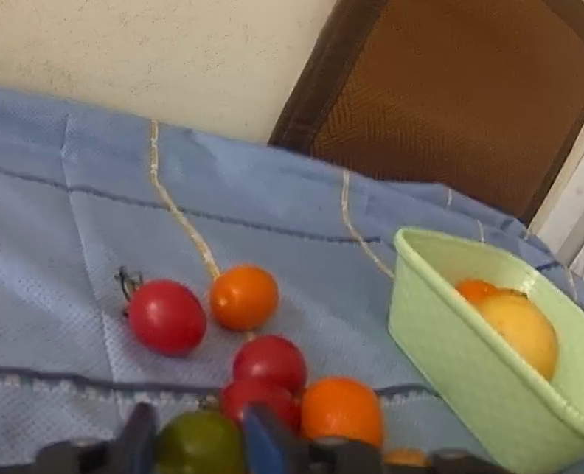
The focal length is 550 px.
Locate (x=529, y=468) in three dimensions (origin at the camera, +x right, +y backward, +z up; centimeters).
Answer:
(12.2, -23.9, -11.0)

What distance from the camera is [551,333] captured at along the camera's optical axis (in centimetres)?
27.0

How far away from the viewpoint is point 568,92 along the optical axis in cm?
55.5

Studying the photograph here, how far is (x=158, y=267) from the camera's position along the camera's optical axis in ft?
0.876

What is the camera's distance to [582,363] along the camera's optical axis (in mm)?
356

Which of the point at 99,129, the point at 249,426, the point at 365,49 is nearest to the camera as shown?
the point at 249,426

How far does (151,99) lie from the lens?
0.405 m

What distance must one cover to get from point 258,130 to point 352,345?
23.6 centimetres

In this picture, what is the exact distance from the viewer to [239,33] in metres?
0.404

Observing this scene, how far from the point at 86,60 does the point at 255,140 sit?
15.7 cm

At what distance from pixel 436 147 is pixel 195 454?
0.439 metres

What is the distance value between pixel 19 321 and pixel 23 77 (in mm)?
241

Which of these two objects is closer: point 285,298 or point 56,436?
point 56,436

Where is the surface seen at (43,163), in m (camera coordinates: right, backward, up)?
(-0.154, -0.320, 0.049)

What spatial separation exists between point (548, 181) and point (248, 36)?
42.8 centimetres

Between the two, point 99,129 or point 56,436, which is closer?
point 56,436

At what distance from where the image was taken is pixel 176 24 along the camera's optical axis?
381mm

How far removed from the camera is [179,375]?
0.671ft

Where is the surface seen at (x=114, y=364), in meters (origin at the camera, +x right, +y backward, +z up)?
(-0.065, -0.193, -0.047)

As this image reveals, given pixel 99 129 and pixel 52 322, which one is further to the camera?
pixel 99 129

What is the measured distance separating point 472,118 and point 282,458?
47.7cm

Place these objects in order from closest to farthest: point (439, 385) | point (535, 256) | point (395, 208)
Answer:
point (439, 385), point (395, 208), point (535, 256)

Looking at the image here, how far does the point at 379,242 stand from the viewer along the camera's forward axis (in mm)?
449
